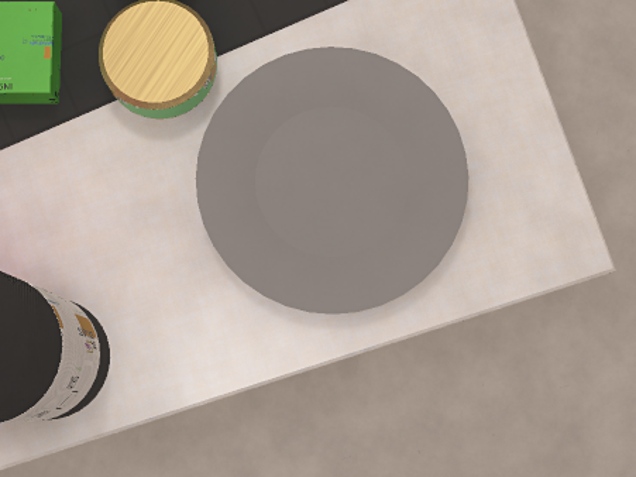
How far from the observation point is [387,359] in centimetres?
167.7

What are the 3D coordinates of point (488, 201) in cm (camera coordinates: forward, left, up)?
(79.5, -12.7, 2.8)

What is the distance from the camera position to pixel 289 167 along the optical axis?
2.603ft

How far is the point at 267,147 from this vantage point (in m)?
0.80

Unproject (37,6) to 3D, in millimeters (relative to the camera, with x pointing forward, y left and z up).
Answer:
(781, 207, 172)

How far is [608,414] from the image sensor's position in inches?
65.68

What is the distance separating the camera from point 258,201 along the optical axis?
0.79 m

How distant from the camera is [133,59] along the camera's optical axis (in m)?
0.77

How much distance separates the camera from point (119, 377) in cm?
77.3

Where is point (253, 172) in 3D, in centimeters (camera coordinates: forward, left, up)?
(79.2, 4.8, 4.9)

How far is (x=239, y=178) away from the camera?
2.582ft

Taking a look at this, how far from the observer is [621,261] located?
5.591 ft
